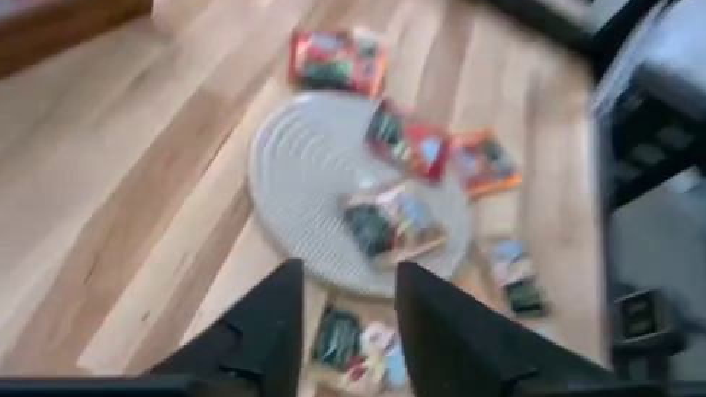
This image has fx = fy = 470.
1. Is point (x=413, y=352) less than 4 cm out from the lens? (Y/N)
N
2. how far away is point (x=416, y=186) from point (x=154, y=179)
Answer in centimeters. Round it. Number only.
21
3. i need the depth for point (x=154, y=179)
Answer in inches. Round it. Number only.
13
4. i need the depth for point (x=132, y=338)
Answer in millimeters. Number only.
260
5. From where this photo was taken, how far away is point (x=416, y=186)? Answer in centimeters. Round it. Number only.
41
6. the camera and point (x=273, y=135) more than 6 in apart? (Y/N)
Y
